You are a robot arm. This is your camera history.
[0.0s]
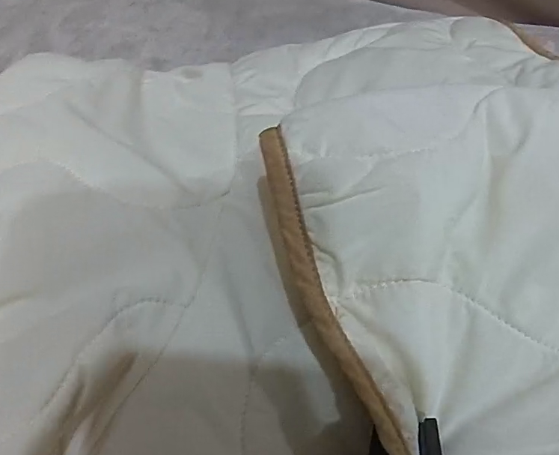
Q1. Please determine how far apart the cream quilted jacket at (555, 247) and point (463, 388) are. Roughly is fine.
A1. 60 mm

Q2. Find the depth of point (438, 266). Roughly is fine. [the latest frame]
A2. 139 mm

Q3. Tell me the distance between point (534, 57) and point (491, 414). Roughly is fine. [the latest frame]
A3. 182 mm

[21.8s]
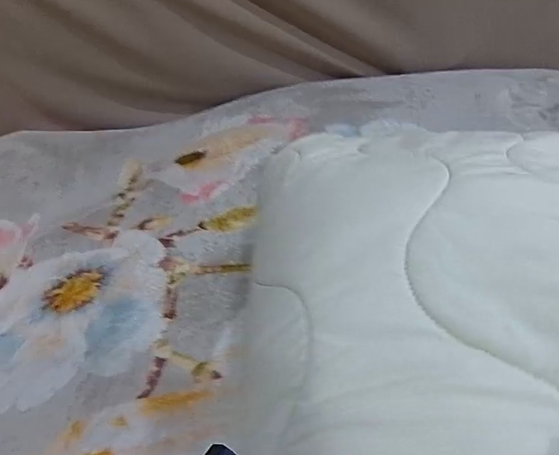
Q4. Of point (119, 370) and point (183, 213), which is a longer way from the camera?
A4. point (183, 213)

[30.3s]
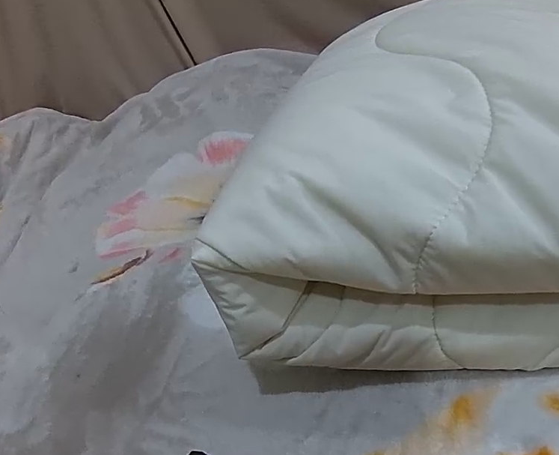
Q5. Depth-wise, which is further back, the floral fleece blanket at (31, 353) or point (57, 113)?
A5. point (57, 113)

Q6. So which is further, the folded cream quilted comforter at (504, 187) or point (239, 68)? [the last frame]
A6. point (239, 68)

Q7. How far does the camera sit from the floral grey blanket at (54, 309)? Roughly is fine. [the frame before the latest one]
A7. 373 mm

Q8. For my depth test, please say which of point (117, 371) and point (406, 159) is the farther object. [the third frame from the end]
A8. point (406, 159)

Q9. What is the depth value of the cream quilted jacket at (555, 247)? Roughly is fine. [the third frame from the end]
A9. 136 mm

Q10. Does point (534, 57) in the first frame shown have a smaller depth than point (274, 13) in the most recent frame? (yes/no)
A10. yes

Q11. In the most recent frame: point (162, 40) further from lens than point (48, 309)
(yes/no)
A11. yes

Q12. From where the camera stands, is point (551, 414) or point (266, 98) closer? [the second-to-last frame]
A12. point (551, 414)

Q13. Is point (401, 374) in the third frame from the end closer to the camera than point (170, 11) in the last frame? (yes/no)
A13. yes

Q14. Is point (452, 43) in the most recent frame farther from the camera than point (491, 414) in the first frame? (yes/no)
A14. yes

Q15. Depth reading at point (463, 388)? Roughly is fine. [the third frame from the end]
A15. 118 mm

